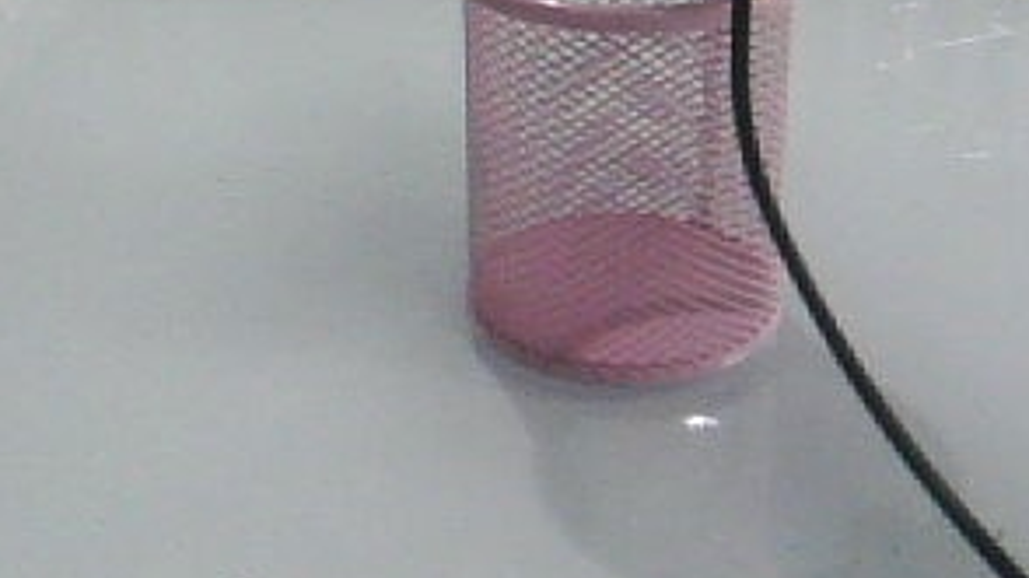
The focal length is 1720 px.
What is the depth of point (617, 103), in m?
0.38
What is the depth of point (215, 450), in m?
0.39
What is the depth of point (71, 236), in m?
0.48
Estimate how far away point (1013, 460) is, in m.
0.39
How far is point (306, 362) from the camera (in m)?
0.42
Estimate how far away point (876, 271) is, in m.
0.46
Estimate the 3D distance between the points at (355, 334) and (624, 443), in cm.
8.2
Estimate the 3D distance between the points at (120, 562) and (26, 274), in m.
0.13
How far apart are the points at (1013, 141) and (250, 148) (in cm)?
23.7
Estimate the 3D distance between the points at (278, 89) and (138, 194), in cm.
8.2
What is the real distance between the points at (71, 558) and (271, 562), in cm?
4.2
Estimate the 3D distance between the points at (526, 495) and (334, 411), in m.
0.06
